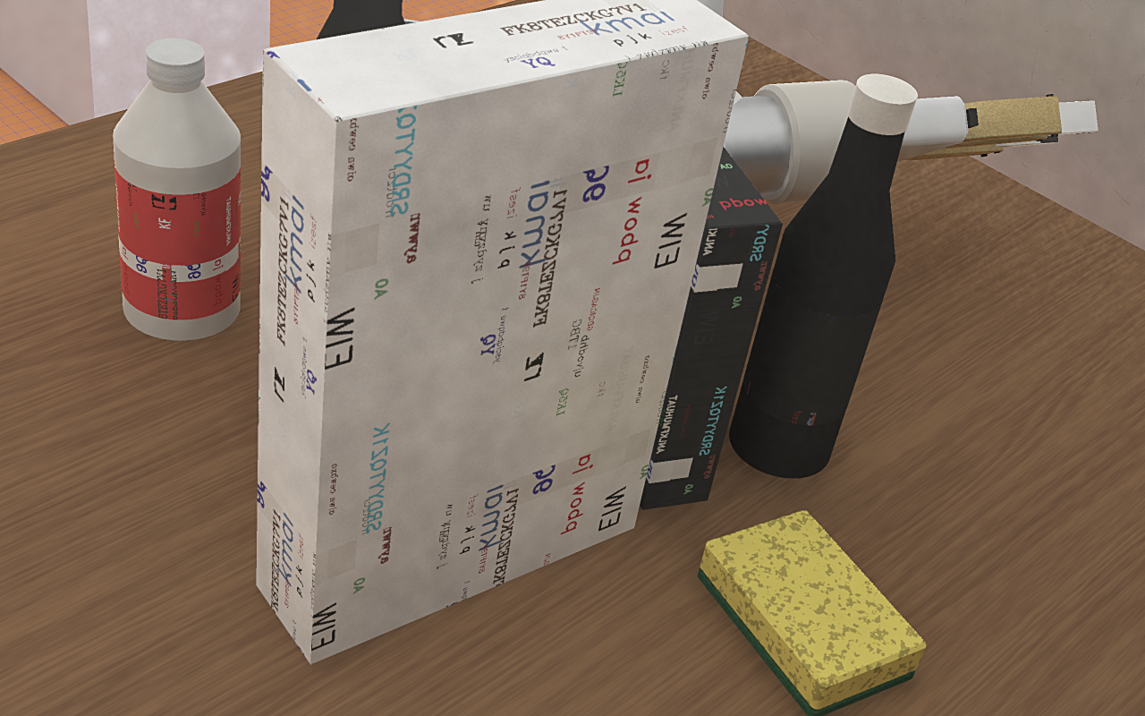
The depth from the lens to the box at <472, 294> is 599 mm.
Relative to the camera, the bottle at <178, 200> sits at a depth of 794 mm.
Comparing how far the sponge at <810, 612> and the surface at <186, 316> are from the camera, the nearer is the sponge at <810, 612>.
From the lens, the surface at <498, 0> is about 3395 mm away.
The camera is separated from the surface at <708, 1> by 890 mm.
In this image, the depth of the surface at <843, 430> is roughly 873 mm.
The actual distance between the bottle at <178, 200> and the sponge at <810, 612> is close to 397 mm.
